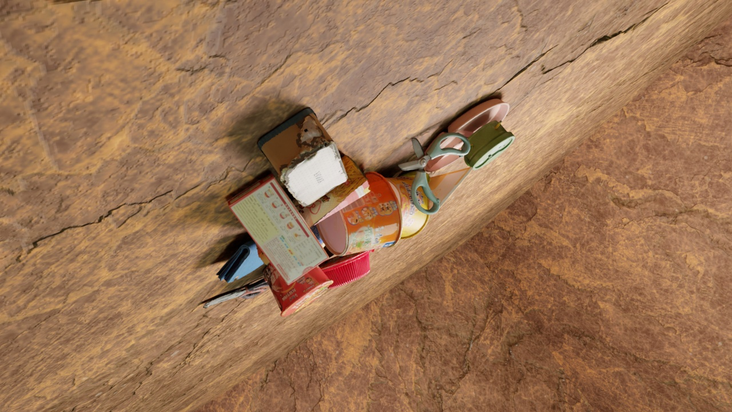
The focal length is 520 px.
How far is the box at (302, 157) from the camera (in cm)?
72.8
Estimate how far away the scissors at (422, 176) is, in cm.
105.5
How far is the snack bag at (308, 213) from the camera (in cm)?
85.8
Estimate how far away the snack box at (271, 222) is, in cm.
77.3
